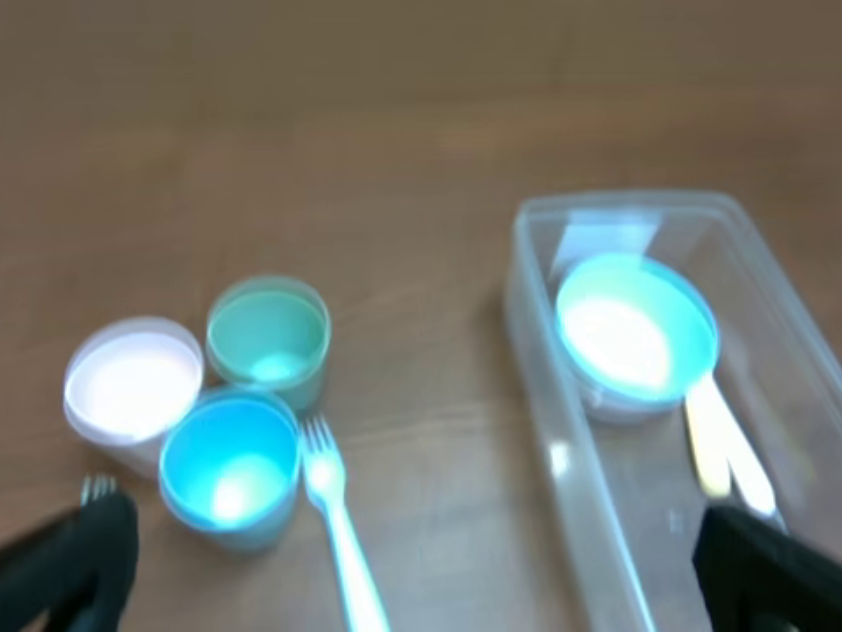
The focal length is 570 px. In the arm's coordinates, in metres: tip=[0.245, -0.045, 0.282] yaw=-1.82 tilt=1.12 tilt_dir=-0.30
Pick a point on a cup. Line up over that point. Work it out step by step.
Cup: at (232, 446)
Spot straight below the gripper: below the picture
Offset right in the picture ≈ -0.096 m
Offset up in the picture ≈ 0.129 m
Picture right, in the arm's axes = (cos(yaw), sin(yaw)) = (cos(-1.82), sin(-1.82)) = (-0.247, -0.969)
Picture up, in the arm's axes = (-sin(yaw), cos(yaw)) = (0.969, -0.247)
Move = offset right × picture right + offset up × picture up = -0.096 × (-0.247, -0.969) + 0.129 × (0.969, -0.247) = (0.149, 0.061) m
Goal = tip + move = (0.245, -0.045) + (0.149, 0.061) = (0.394, 0.016) m
Distance to move = √(0.149² + 0.061²) = 0.161 m
Already lined up (within 0.02 m)? 0.161 ≥ 0.02, so no
